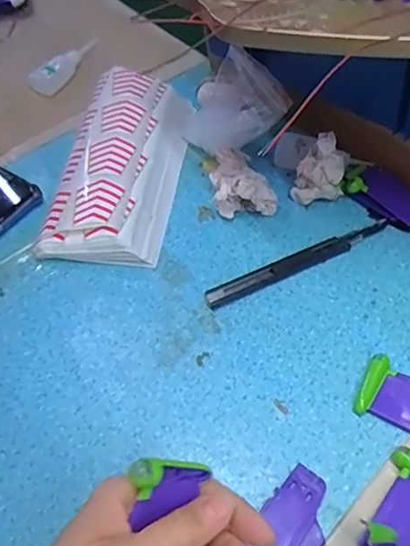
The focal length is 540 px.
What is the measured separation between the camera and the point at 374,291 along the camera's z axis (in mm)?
404

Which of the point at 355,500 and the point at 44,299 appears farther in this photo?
the point at 44,299

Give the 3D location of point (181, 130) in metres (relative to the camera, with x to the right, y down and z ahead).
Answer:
(-0.023, -0.139, 0.518)

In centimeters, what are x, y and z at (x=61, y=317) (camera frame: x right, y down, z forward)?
(-11.1, 3.4, 42.3)

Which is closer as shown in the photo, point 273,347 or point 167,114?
point 273,347

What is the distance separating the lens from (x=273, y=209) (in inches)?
17.98

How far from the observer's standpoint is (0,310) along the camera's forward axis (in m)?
0.43

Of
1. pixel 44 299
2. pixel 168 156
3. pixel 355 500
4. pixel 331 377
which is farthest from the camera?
pixel 168 156

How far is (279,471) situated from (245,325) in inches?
4.20

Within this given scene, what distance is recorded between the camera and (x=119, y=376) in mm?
389

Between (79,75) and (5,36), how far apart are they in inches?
5.42

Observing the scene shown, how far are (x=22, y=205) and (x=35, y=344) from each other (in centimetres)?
13.9

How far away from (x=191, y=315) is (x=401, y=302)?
15.8 centimetres

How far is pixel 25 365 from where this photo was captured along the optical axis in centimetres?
40.2

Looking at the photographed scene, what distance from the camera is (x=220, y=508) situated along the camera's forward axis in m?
0.26

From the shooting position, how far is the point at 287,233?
0.45m

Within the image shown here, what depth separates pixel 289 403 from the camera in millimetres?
363

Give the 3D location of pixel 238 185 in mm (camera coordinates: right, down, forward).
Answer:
(27, -70, 425)

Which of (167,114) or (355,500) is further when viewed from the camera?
(167,114)

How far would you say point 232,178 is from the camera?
1.451 ft

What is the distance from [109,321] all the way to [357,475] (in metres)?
0.21

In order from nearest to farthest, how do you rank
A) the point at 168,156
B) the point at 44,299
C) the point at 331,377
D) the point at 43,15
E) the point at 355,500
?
1. the point at 355,500
2. the point at 331,377
3. the point at 44,299
4. the point at 168,156
5. the point at 43,15

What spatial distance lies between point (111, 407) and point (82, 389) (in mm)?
26
